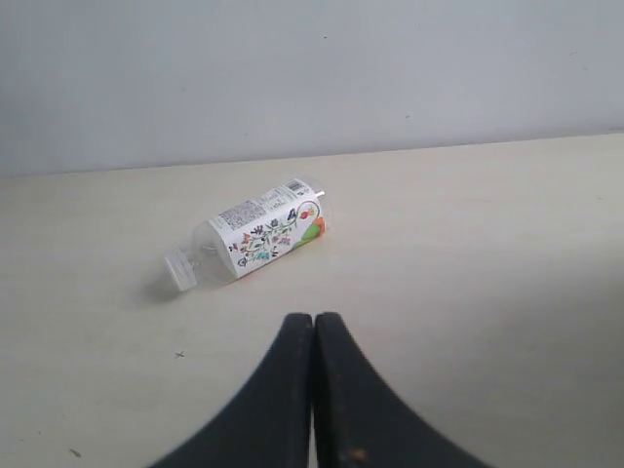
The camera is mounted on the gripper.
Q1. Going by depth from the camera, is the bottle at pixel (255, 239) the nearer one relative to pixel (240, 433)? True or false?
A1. false

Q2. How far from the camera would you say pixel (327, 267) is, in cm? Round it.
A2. Depth: 50 cm.

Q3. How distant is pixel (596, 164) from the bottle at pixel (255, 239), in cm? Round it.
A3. It comes to 39 cm.

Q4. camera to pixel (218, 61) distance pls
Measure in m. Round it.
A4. Maybe 0.70 m.

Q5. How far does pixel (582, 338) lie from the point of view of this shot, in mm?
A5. Estimated at 364 mm.

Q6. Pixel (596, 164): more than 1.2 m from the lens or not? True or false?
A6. false

